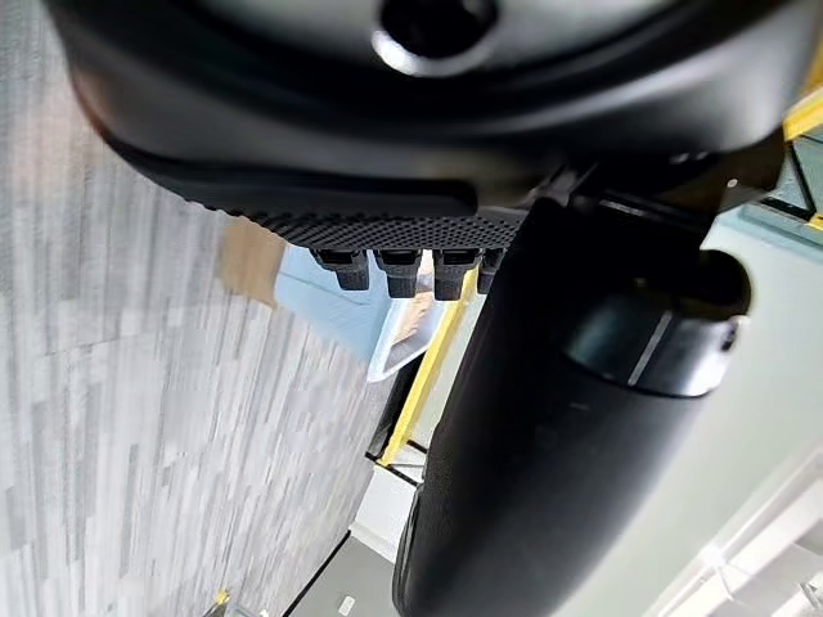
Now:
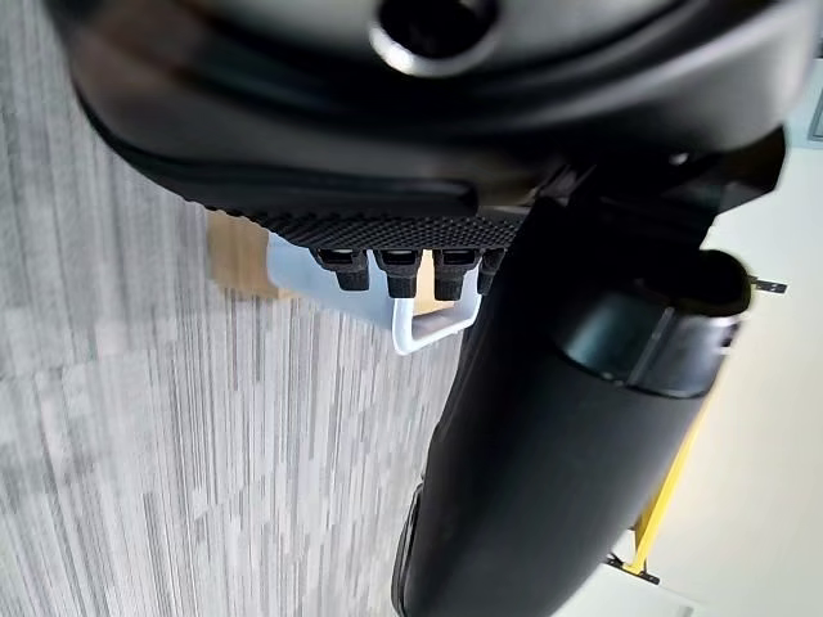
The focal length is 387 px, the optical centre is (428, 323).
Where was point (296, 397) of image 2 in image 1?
[263, 373]
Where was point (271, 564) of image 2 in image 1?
[216, 508]
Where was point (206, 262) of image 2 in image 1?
[216, 264]
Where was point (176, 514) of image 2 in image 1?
[151, 462]
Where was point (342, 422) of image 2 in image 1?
[297, 394]
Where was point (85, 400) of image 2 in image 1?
[104, 370]
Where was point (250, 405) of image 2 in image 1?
[225, 378]
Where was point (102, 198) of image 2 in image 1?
[148, 215]
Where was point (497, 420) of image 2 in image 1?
on the gripper
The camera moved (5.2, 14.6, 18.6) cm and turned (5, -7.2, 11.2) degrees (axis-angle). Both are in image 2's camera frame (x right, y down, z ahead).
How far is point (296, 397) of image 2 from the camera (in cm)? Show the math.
In image 1: (263, 373)
Lens distortion: small
With the camera's turn undone = (263, 373) rotated by (-5, 7.2, -11.2) degrees = (331, 431)
Disparity in x = 331 - 296 = 35 px
Pixels from centre = 331 - 428 = -97 px
Depth = (focal length * move right - pixels from centre * move ahead) / disparity = (387 * 5.2 - (-97) * 18.6) / 35 = (2012.4 - (-1804.2)) / 35 = 3816.6 / 35 = 109.0 cm
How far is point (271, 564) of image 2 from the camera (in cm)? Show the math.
In image 1: (216, 508)
Lens distortion: small
With the camera's turn undone = (216, 508) rotated by (-5, 7.2, -11.2) degrees = (308, 573)
Disparity in x = 308 - 271 = 37 px
Pixels from centre = 308 - 428 = -120 px
Depth = (focal length * move right - pixels from centre * move ahead) / disparity = (387 * 5.2 - (-120) * 18.6) / 37 = (2012.4 - (-2232)) / 37 = 4244.4 / 37 = 114.7 cm
